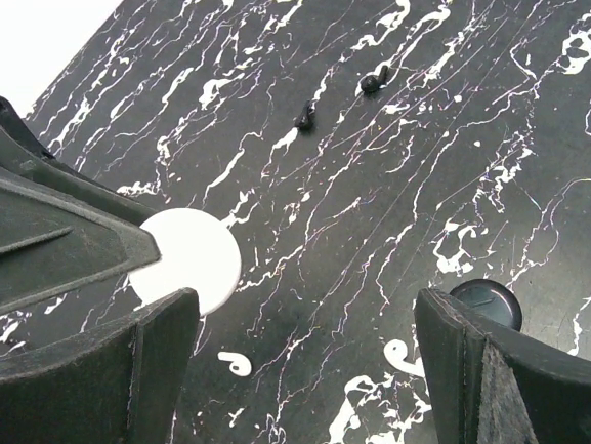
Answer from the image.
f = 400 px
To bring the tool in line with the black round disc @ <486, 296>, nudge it right.
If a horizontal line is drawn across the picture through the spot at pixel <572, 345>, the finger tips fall above it.
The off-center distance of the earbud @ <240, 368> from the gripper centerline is 5.9 cm left.
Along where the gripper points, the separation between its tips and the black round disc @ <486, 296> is 5.8 cm.
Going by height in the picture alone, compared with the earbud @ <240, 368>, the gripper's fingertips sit higher.
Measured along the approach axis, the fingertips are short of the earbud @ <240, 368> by 4.6 cm.
